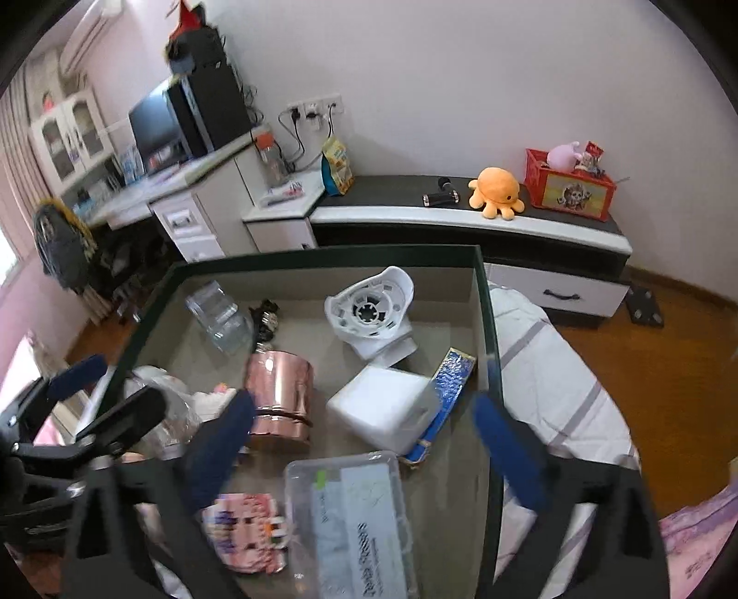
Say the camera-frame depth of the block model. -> Estimated at 11.2 cm.
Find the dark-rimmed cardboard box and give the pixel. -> (479, 286)
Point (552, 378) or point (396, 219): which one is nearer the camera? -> I'd say point (552, 378).
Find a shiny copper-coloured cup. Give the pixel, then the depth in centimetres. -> (279, 396), 14.7 cm
